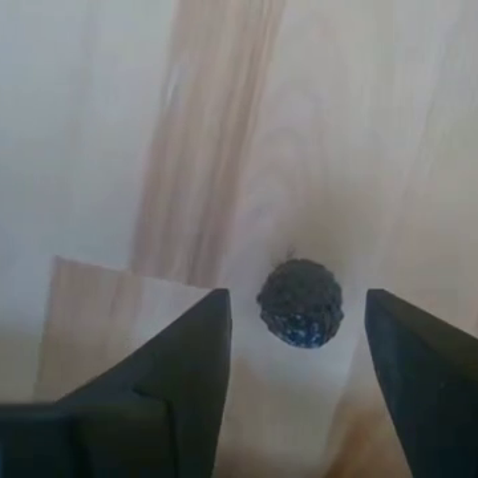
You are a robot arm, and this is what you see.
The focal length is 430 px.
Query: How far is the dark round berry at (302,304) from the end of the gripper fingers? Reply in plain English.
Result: Straight-line range from the fingertips to the dark round berry at (302,304): 3 mm.
